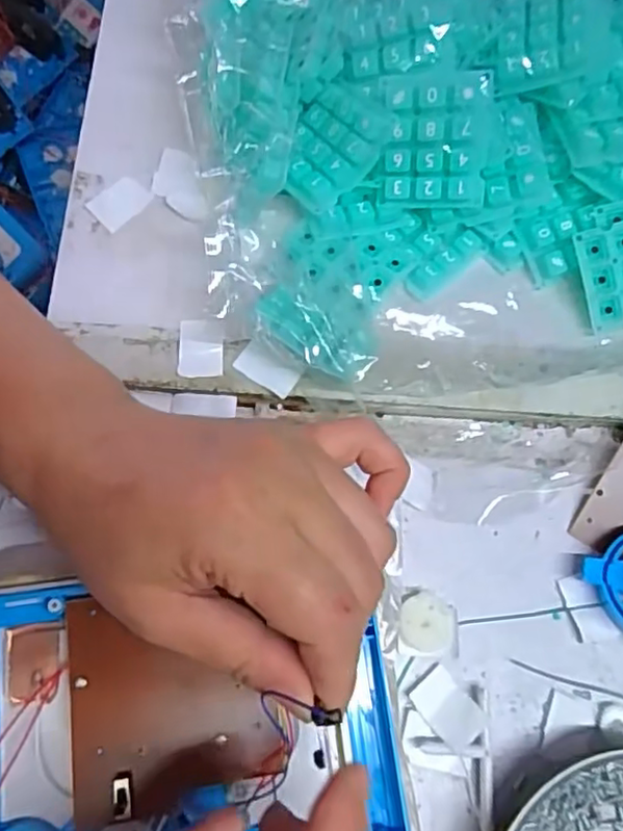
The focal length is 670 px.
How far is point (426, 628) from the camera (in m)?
0.28
